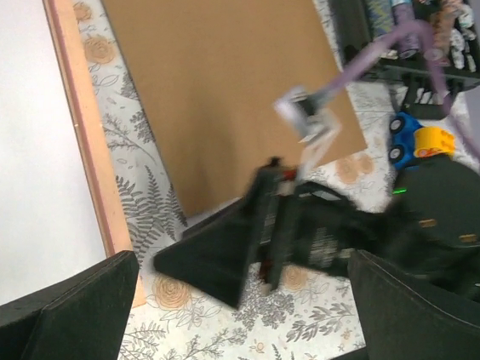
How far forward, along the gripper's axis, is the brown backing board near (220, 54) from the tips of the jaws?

0.325 metres

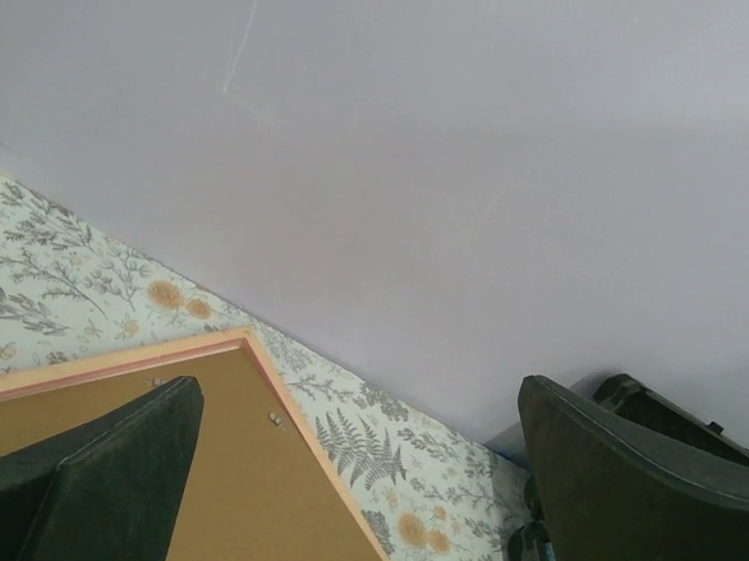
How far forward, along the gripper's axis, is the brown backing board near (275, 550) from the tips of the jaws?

0.069 metres

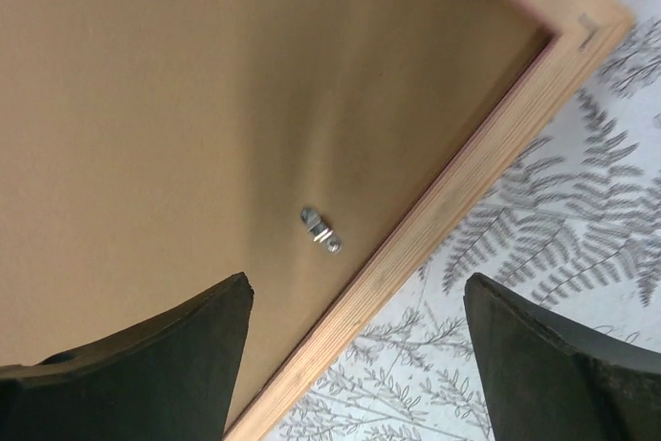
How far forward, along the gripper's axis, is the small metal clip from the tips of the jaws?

0.034 metres

